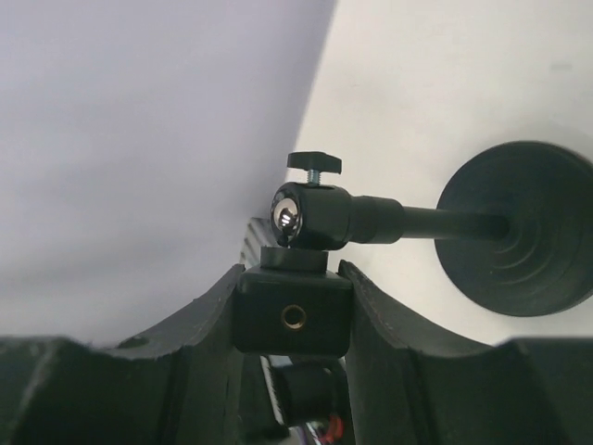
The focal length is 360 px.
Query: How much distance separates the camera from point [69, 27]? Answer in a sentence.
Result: It's roughly 39.3 cm from the lens.
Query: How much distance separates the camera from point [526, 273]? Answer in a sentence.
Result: It's roughly 22.0 cm from the lens.
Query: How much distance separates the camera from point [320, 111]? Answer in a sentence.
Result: It's roughly 45.3 cm from the lens.
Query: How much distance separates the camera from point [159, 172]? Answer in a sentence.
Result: It's roughly 51.8 cm from the lens.
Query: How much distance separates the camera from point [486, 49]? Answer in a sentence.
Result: It's roughly 26.1 cm from the lens.
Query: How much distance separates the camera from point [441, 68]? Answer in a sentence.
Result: It's roughly 29.5 cm from the lens.
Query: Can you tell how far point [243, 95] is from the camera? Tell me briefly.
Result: Around 51.2 cm.
